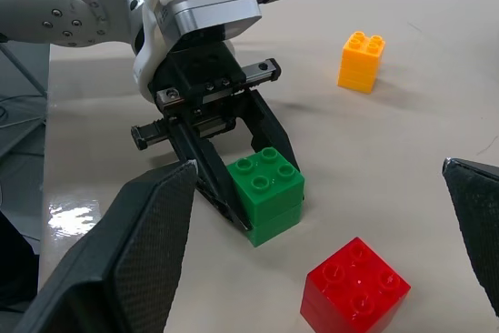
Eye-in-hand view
| the green cube - width | 0.03 m |
| length estimate for the green cube | 0.05 m |
| depth to the green cube | 0.18 m |
